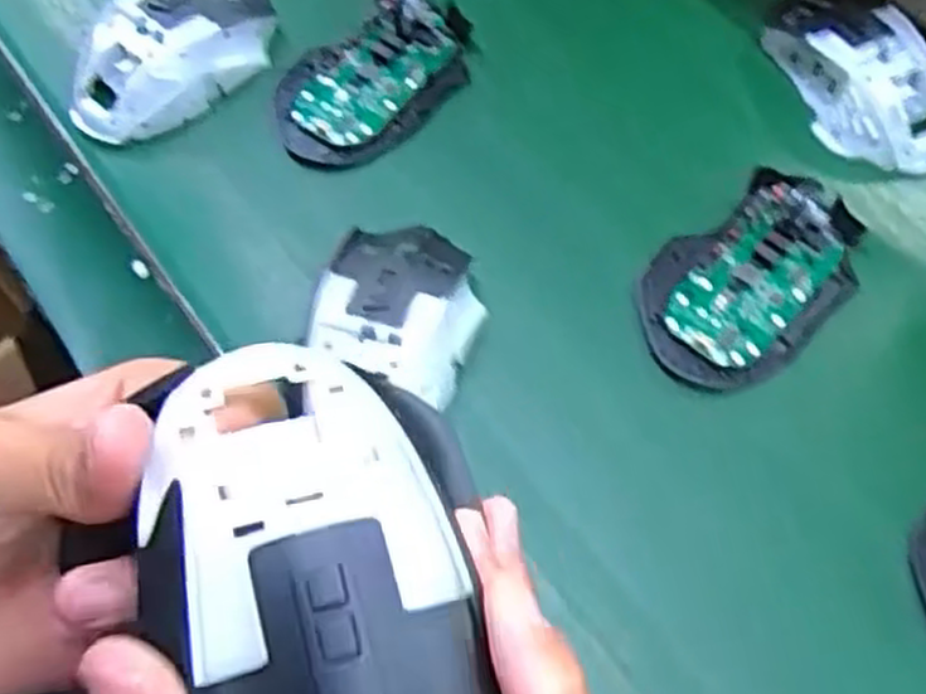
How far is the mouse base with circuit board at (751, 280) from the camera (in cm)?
43.7
